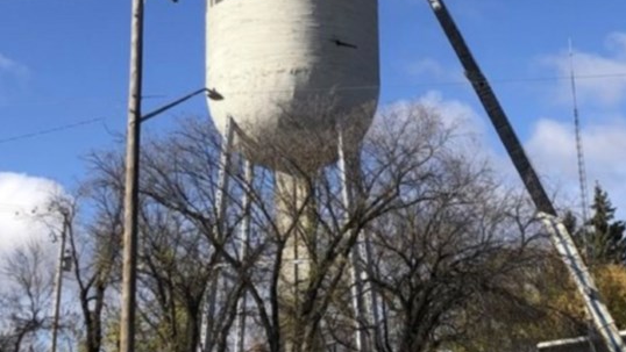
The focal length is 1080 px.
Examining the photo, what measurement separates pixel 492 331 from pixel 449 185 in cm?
453

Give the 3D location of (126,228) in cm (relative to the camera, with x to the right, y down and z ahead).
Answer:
(-341, 96, 1996)

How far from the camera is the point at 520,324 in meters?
30.5

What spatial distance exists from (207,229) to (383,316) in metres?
6.23

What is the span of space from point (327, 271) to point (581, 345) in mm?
17020

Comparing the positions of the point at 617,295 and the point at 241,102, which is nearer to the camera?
the point at 241,102

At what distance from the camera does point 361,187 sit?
29439 mm

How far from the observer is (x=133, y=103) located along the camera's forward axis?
20828mm

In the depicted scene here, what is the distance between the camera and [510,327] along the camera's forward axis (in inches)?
1190

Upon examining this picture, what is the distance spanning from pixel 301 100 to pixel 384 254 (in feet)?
17.3

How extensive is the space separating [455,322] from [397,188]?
5303mm

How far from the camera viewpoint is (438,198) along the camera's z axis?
2934 cm

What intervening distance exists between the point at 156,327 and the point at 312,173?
8236 mm

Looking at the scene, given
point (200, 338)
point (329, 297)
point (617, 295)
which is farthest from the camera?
point (617, 295)

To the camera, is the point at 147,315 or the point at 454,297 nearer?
the point at 454,297

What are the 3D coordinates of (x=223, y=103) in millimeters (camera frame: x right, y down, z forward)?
(-2714, -2206, 33286)

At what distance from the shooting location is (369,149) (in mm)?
30265

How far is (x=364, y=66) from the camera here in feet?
111

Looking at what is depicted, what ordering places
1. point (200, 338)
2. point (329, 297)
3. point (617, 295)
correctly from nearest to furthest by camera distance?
point (329, 297) → point (200, 338) → point (617, 295)

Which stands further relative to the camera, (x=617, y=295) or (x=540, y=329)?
(x=617, y=295)

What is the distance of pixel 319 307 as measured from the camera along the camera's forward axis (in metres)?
29.2

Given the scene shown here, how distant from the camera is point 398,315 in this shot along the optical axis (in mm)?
32211

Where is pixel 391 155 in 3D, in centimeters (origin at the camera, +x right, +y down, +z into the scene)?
(216, -58, 2962)
